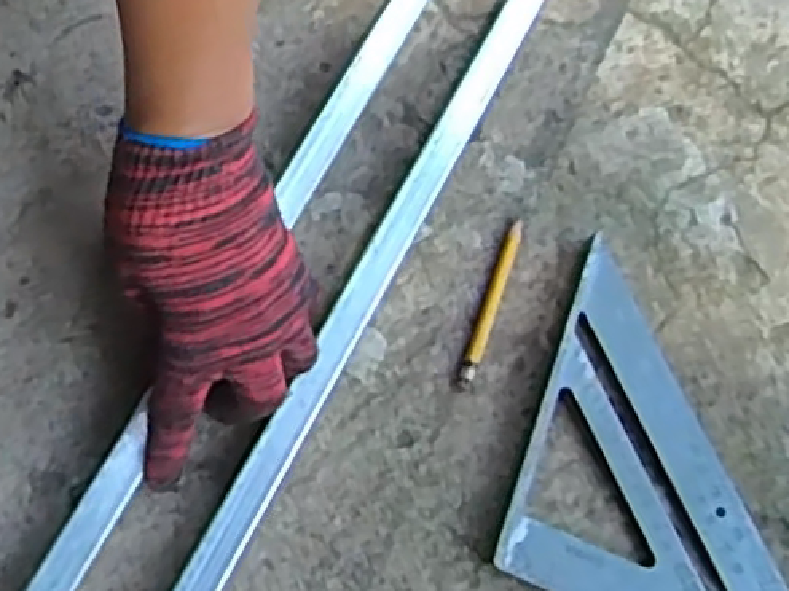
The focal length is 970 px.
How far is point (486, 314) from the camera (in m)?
0.517
